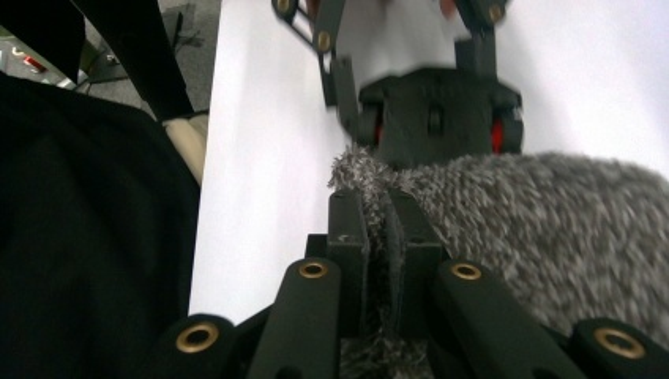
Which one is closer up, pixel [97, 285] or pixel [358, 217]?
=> Pixel [358, 217] is the nearer one.
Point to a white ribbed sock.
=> No white ribbed sock in view, so I can't say.
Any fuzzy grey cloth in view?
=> yes
